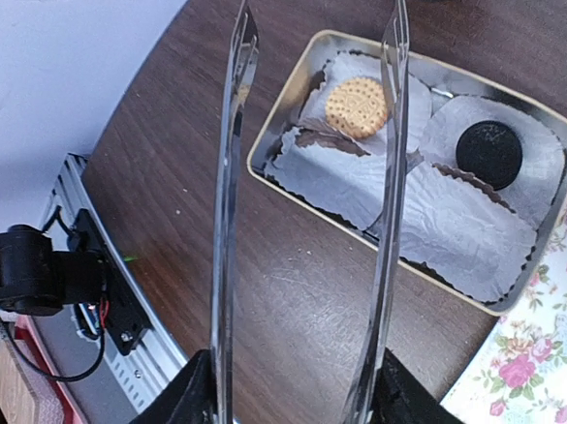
From the hand camera's perspective, the orange-yellow cookie is offset from the gripper centerline by 2.0 inches up.
Relative to the gripper, the orange-yellow cookie is on the right.
In the gripper's forward direction, the gap from the tips to the orange-yellow cookie measures 6.8 inches.
